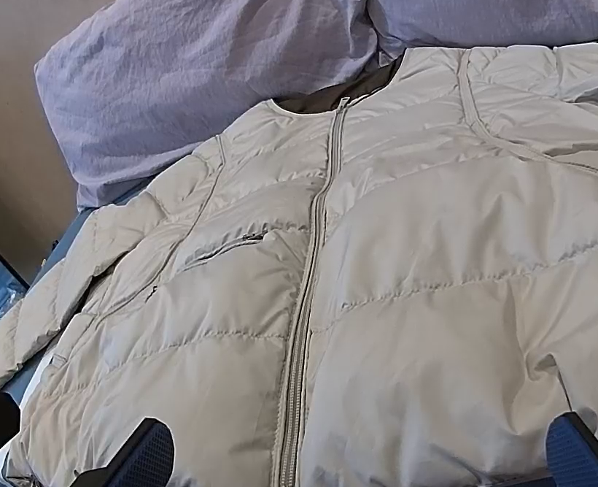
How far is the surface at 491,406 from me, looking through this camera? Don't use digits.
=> Sixteen centimetres
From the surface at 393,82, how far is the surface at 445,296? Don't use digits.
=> Thirty-nine centimetres
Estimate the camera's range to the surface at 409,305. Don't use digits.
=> Twenty-two centimetres
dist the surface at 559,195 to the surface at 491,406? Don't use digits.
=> Thirteen centimetres
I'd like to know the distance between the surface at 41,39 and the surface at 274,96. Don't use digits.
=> Sixty centimetres
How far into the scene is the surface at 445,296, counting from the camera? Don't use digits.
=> Twenty-one centimetres
